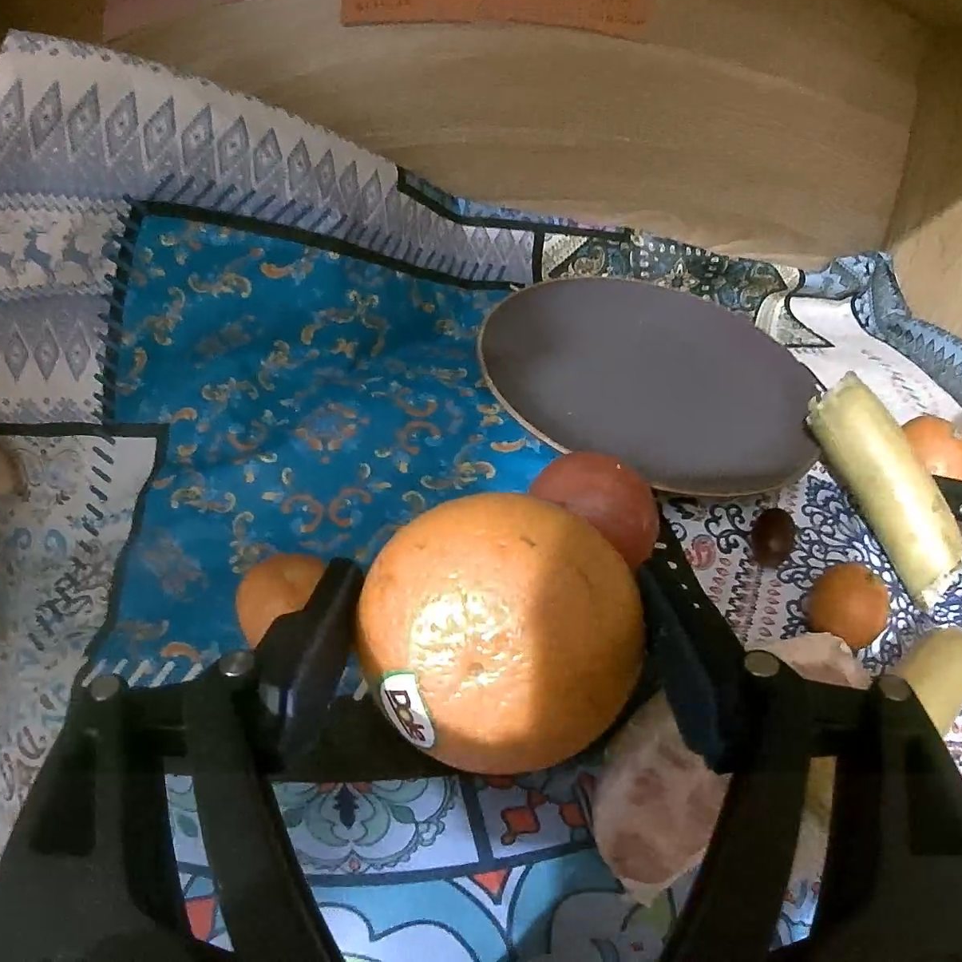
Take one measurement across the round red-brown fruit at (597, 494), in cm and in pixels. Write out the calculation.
Actual size ≈ 4.4 cm
Edge pixels: (552, 461), (657, 537)
Size in pixels = √((657 - 552)² + (537 - 461)²) = 130 px
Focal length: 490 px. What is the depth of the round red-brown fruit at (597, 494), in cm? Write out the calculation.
Depth = focal length · actual size / size in pixels = 490 · 4.4 / 130 = 16.6 cm
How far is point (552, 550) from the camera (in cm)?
9.1
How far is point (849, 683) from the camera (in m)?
0.121
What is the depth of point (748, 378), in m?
0.270
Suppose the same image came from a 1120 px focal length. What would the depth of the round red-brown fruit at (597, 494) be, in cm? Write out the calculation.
Depth = focal length · actual size / size in pixels = 1120 · 4.4 / 130 = 37.9 cm
